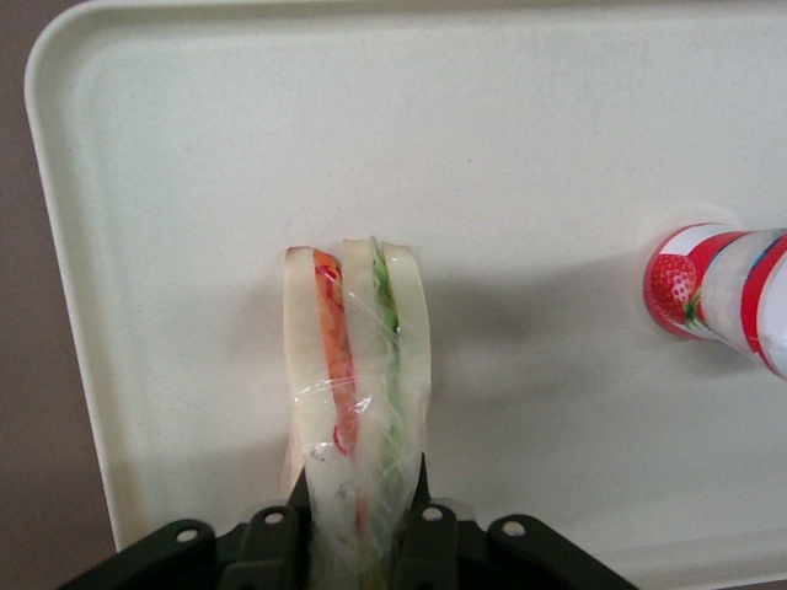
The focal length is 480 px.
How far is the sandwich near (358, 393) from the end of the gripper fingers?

approx. 43 mm

